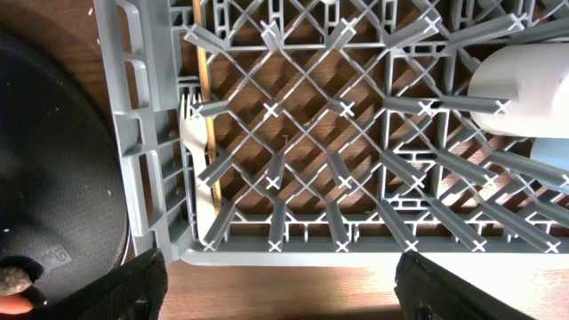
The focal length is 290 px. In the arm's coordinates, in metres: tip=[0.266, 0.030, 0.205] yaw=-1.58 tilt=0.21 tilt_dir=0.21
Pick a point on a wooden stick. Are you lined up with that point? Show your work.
Wooden stick: at (202, 58)
Spot straight below the gripper: (292, 149)
Gap right in the picture ~ -0.084 m
Gap up in the picture ~ 0.086 m
Picture right, in the arm's axes = (cos(yaw), sin(yaw)) = (cos(-1.58), sin(-1.58)) = (-0.009, -1.000)
Picture up, in the arm's axes = (-sin(yaw), cos(yaw)) = (1.000, -0.009)
Move = gap right * picture right + gap up * picture up = -0.084 * (-0.009, -1.000) + 0.086 * (1.000, -0.009) = (0.087, 0.083) m
New position = tip + move = (0.266, 0.030) + (0.087, 0.083) = (0.353, 0.113) m
Length of the move = sqrt(0.087**2 + 0.083**2) = 0.120 m
Lined up (within 0.02 m)? 0.120 >= 0.02, so no
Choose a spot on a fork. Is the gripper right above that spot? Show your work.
Fork: at (192, 125)
Spot straight below the gripper: (292, 149)
Gap right in the picture ~ -0.096 m
Gap up in the picture ~ 0.024 m
Picture right, in the arm's axes = (cos(yaw), sin(yaw)) = (cos(-1.58), sin(-1.58)) = (-0.009, -1.000)
Picture up, in the arm's axes = (-sin(yaw), cos(yaw)) = (1.000, -0.009)
Move = gap right * picture right + gap up * picture up = -0.096 * (-0.009, -1.000) + 0.024 * (1.000, -0.009) = (0.025, 0.096) m
New position = tip + move = (0.266, 0.030) + (0.025, 0.096) = (0.291, 0.126) m
Length of the move = sqrt(0.025**2 + 0.096**2) = 0.099 m
Lined up (within 0.02 m)? 0.099 >= 0.02, so no
